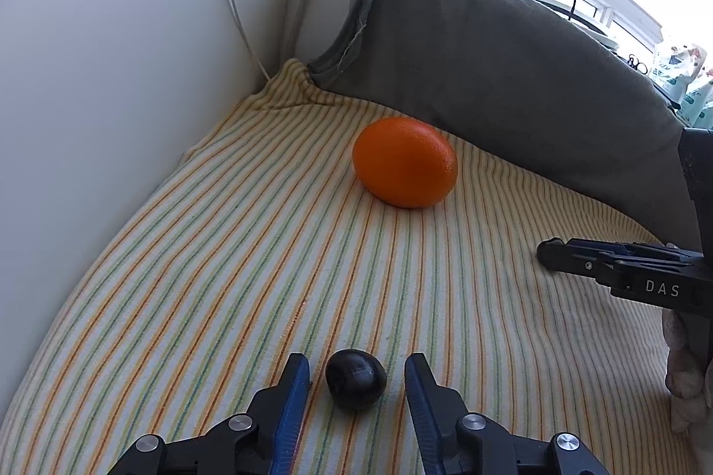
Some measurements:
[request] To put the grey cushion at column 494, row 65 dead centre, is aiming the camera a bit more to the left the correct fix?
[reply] no
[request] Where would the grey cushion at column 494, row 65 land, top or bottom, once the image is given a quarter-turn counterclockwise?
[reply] top
